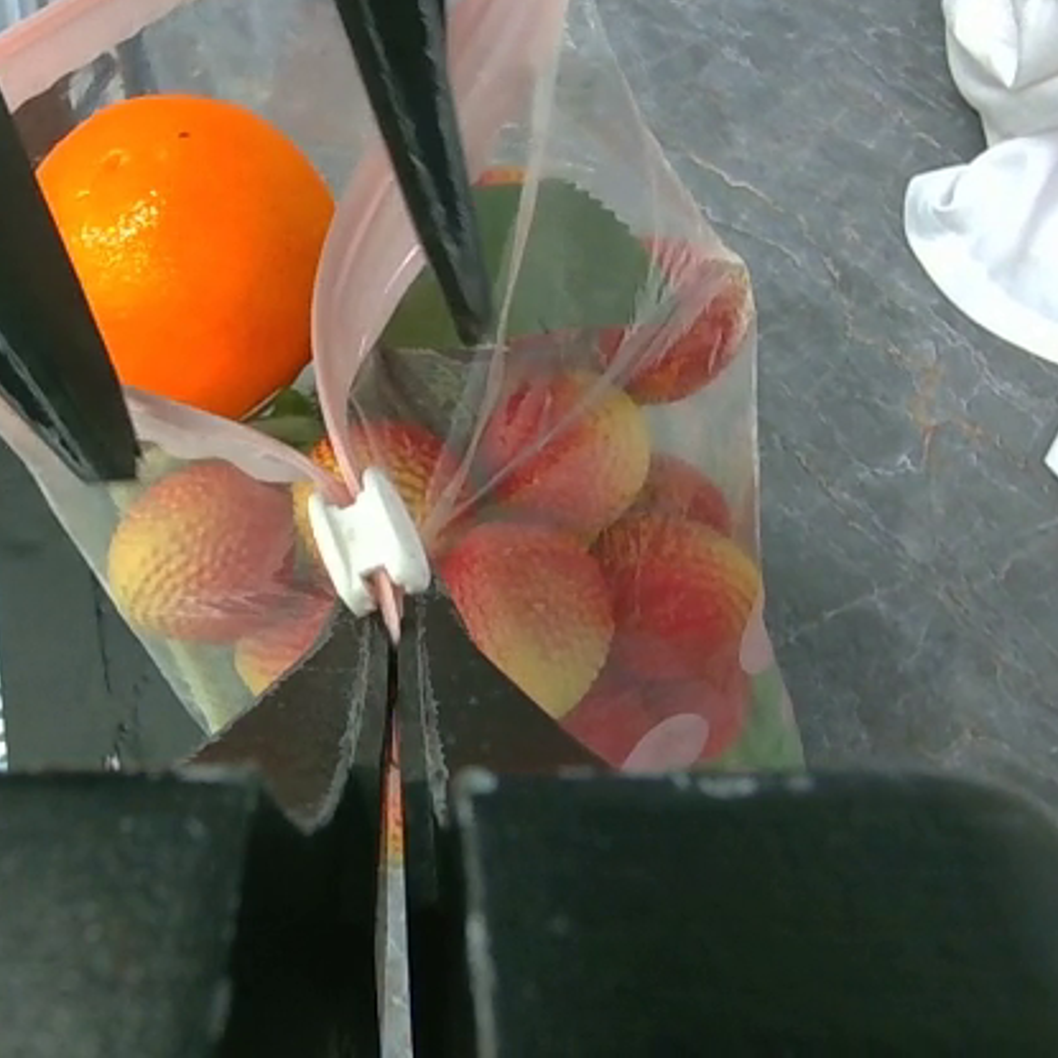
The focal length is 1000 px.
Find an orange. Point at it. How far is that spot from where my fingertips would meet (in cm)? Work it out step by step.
Where the fingertips would meet: at (398, 588), depth ≈ 14.9 cm
Orange: at (192, 215), depth ≈ 19.7 cm
Forward = object depth − fingertip depth = 19.7 − 14.9 = 4.8 cm
Right of the fingertips ≈ -4.1 cm
Down from the fingertips ≈ -6.7 cm
Distance = √(forward² + right² + down²) = √(4.8² + (-4.1)² + (-6.7)²) = 9.2 cm
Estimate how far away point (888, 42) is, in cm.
50.0
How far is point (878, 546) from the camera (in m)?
0.404
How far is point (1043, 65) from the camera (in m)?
0.379
